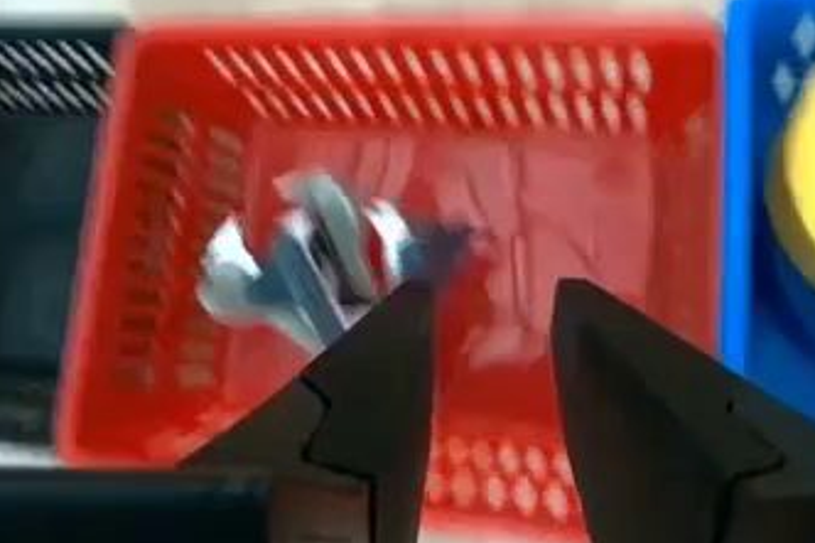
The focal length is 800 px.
Question: Does the claw lie to the left of the red basket at (411, 146) here?
Answer: No

Question: Does the gripper undershoot the red basket at (411, 146) with its fingertips when it advances 90 mm in its pointing direction?
Answer: Yes

